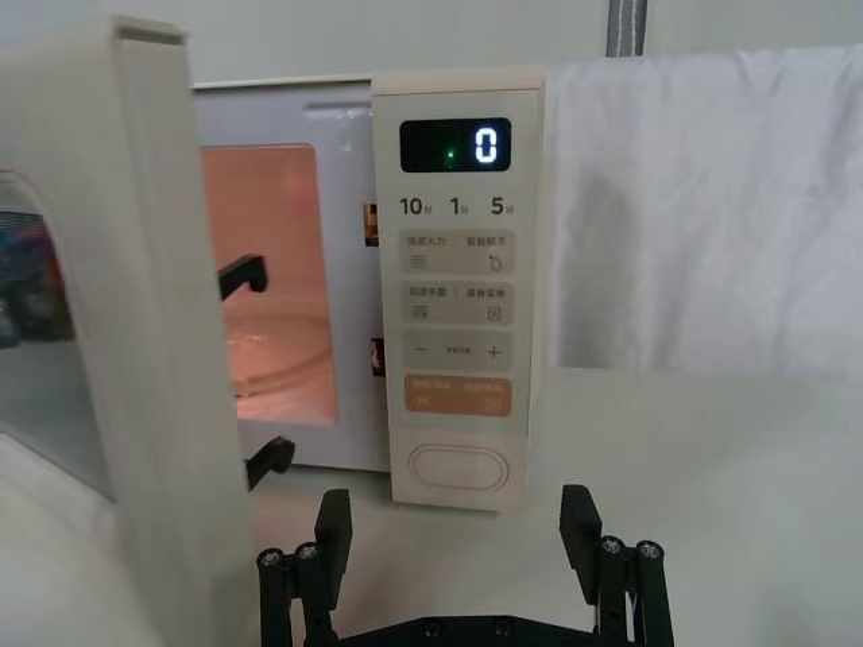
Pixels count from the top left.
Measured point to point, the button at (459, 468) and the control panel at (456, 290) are 106 millimetres apart.
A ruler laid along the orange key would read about 58 millimetres.
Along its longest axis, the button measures 57 millimetres.
